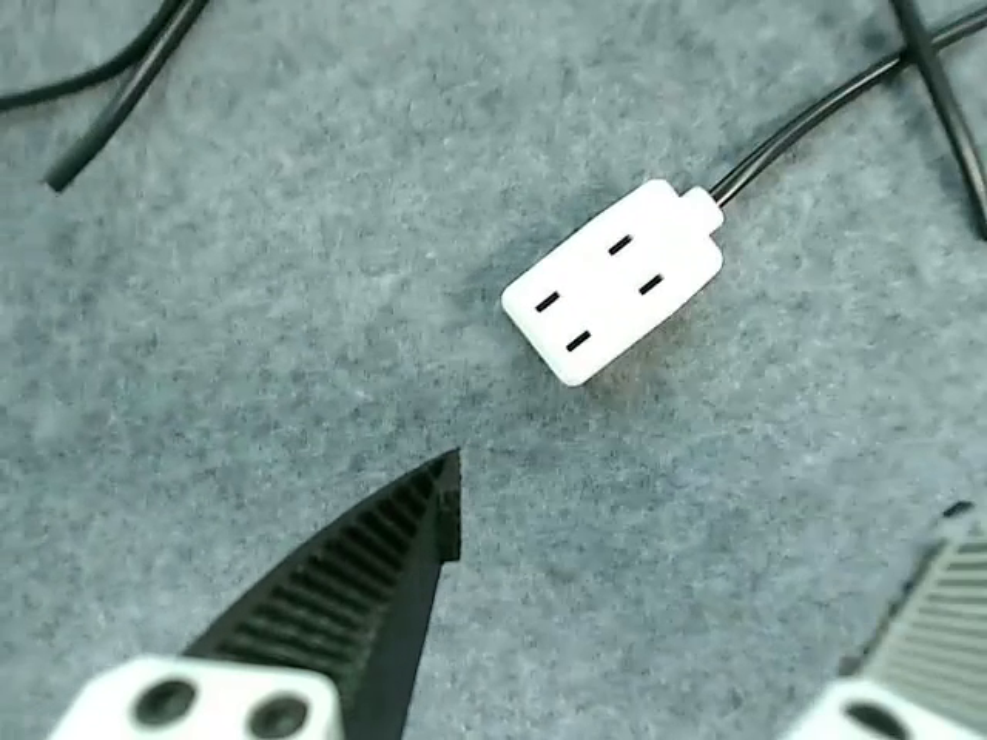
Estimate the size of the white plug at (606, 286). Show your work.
Real size ≈ 5.5 cm
Endpoints: (533, 344), (714, 202)
Size in pixels = √((714 − 533)² + (344 − 202)²) = 230 px
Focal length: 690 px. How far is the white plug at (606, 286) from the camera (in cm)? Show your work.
Distance from the camera = focal length × real size ÷ size in pixels = 690 × 5.5 ÷ 230 = 16.5 cm
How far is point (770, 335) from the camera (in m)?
0.18
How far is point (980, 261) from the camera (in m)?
0.17
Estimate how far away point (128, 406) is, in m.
0.20
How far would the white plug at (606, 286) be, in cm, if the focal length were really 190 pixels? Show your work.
Distance from the camera = focal length × real size ÷ size in pixels = 190 × 5.5 ÷ 230 = 4.5 cm
